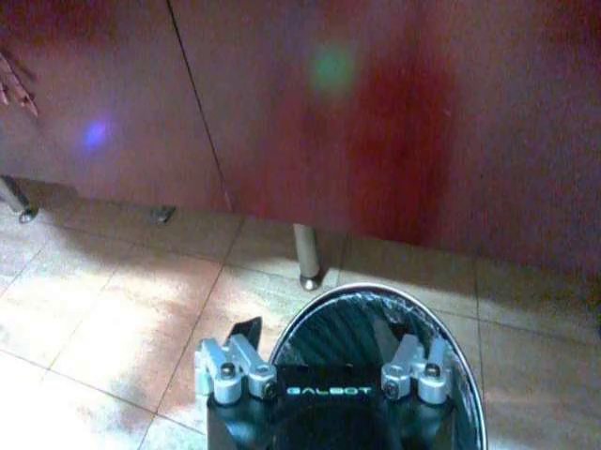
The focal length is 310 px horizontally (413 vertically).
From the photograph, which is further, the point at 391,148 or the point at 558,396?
the point at 558,396

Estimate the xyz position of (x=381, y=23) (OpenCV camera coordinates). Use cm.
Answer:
(9.0, -17.5, 34.1)

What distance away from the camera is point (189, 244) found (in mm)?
892

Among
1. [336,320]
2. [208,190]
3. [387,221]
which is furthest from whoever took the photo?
[208,190]

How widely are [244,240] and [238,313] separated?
0.178 metres

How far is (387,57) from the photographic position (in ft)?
1.180

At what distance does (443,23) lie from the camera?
322mm

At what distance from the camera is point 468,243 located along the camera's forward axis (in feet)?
1.553

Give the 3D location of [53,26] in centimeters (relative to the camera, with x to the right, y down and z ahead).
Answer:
(-40.3, -25.0, 49.3)

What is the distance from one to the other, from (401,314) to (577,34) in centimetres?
27.4

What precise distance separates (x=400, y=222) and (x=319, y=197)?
136 mm

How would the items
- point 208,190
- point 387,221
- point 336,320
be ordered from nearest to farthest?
point 336,320, point 387,221, point 208,190

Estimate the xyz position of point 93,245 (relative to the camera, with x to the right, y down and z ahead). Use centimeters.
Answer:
(-65.6, 3.3, 95.2)

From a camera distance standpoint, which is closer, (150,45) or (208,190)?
(150,45)

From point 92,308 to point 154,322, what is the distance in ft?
0.652

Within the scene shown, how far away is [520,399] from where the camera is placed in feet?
1.775

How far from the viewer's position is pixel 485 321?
624 millimetres

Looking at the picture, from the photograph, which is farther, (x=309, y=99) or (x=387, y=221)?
(x=387, y=221)

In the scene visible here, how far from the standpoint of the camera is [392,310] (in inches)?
14.85

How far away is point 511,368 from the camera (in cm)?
56.9

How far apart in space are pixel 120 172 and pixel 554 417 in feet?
2.966

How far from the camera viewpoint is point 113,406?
665mm

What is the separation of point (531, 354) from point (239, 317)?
61.5cm
